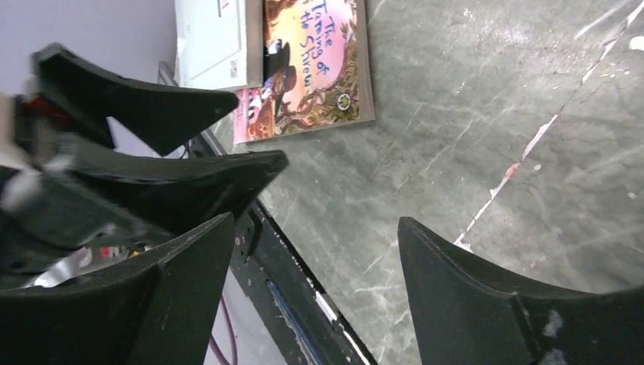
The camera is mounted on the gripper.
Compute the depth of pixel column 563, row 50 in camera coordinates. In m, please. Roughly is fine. 0.15 meters or so.
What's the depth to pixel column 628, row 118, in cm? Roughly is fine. The depth is 13 centimeters.
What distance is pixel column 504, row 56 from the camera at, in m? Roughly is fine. 0.17 meters, roughly.
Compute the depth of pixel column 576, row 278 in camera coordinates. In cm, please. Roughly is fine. Close to 15 centimeters.
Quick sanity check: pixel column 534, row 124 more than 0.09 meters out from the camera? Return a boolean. True
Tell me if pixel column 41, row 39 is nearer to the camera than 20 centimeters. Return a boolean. False
